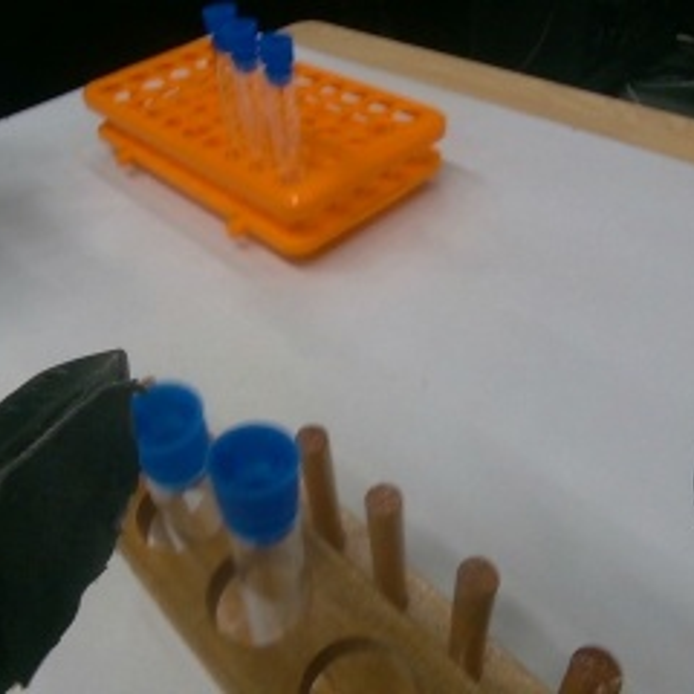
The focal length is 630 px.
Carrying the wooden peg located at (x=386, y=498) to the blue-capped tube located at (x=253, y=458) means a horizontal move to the left in the frame.
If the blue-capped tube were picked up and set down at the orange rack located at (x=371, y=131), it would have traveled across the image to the right.
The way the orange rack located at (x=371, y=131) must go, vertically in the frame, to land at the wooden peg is down.
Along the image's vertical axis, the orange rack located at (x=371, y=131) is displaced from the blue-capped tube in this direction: up.
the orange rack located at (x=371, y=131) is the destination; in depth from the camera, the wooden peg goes farther
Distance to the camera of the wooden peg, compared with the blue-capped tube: farther.
